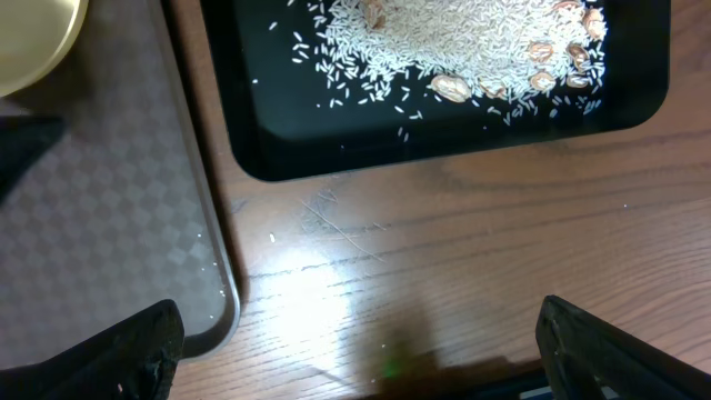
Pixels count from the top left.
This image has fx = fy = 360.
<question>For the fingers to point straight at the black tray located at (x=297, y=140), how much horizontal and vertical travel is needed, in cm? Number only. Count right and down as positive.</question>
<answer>(-4.1, -0.1)</answer>
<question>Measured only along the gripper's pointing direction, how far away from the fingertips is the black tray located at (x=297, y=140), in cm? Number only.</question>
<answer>18.2</answer>
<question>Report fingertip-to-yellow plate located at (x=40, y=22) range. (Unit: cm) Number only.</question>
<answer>29.7</answer>
